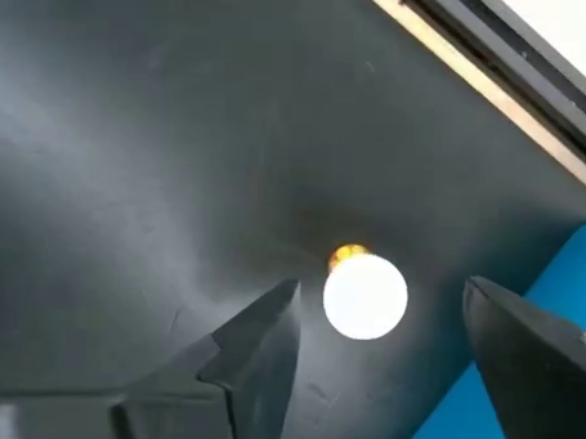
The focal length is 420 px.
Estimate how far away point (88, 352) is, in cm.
19.2
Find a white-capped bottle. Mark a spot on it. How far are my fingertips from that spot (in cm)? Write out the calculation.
Where the fingertips would meet: at (392, 298), depth ≈ 10.9 cm
White-capped bottle: at (365, 296), depth ≈ 13.6 cm
Ahead = object depth - fingertip depth = 13.6 - 10.9 = 2.7 cm
Right of the fingertips ≈ -0.6 cm
Down from the fingertips ≈ 0.4 cm
Distance = √(ahead² + right² + down²) = √(2.7² + (-0.6)² + 0.4²) = 2.8 cm
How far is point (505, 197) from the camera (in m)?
0.200
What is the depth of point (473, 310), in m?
0.099
